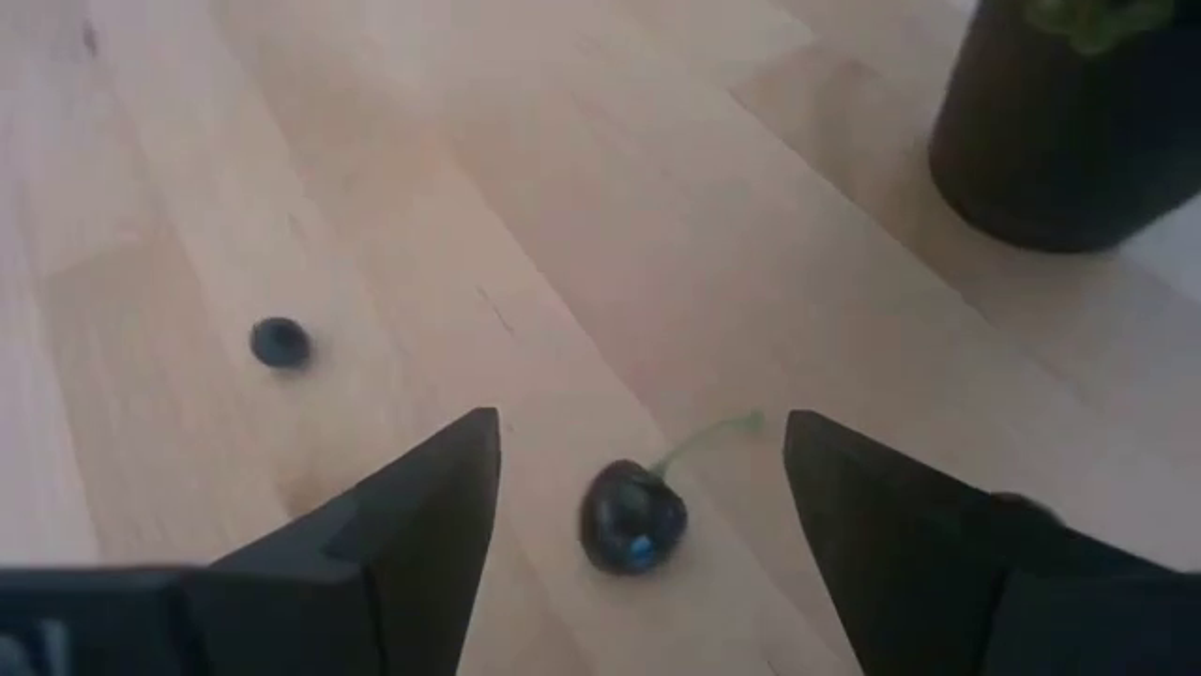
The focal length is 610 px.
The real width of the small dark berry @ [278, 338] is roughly 1.8 centimeters.
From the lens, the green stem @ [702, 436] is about 17.2 centimeters away.
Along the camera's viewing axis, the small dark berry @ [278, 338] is 19.1 centimeters out.
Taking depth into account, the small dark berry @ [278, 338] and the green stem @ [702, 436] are 13.5 centimeters apart.
